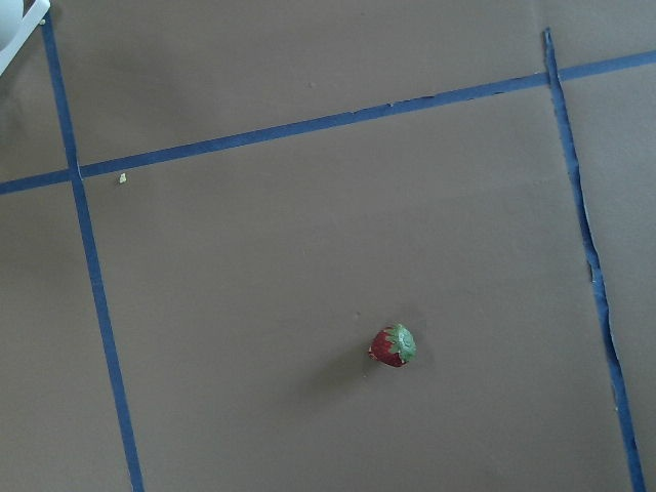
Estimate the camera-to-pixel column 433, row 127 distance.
15.2 in

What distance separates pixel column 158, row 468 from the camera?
15.4 in

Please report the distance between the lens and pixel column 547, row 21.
15.1 in

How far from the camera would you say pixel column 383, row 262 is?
15.2 in

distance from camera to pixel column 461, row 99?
15.1 in

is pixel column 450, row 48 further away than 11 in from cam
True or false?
true

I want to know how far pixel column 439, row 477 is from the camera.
15.2 in

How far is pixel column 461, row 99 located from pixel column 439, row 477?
12.0 in

